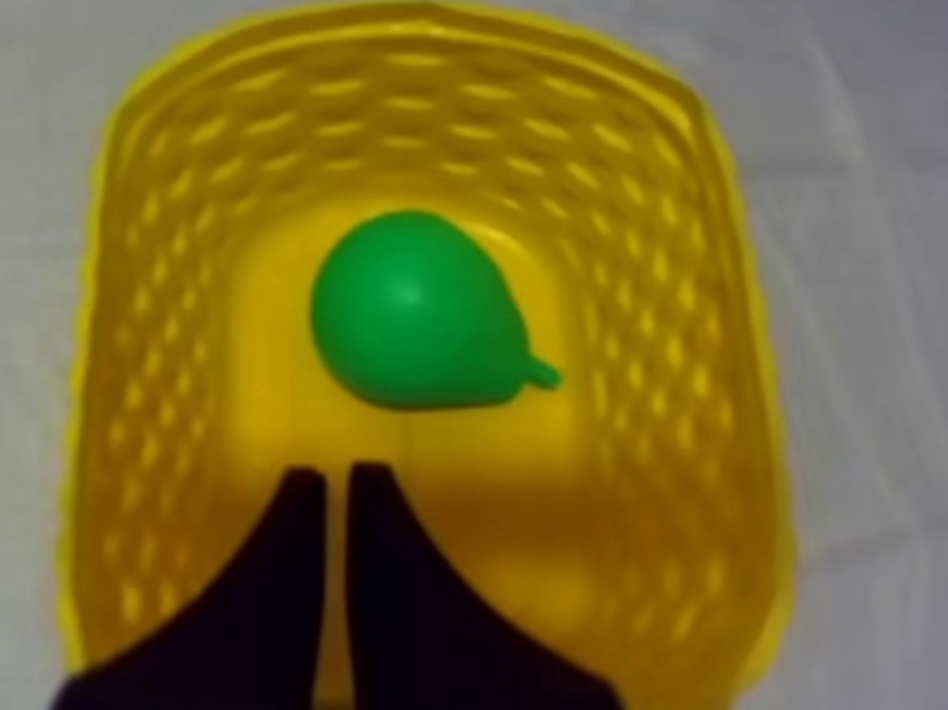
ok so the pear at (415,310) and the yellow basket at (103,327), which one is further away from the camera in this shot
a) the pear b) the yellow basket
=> a)
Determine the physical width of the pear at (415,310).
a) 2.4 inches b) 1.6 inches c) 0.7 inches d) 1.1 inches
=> a)
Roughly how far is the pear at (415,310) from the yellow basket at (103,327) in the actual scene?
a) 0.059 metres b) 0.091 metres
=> b)
